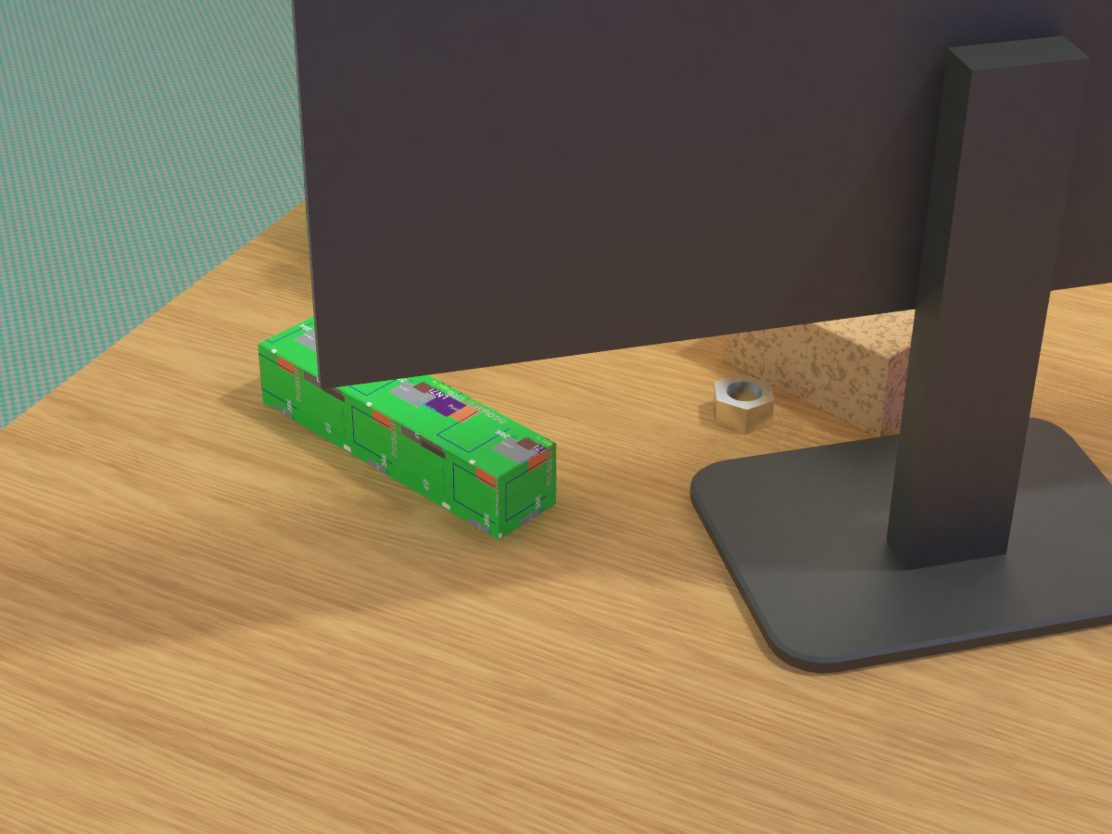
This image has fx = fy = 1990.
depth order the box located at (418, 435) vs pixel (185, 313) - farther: pixel (185, 313)
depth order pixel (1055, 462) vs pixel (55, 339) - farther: pixel (55, 339)
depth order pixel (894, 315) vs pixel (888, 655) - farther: pixel (894, 315)
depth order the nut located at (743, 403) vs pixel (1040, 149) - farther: nut located at (743, 403)
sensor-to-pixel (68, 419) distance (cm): 112
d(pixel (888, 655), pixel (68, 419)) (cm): 48
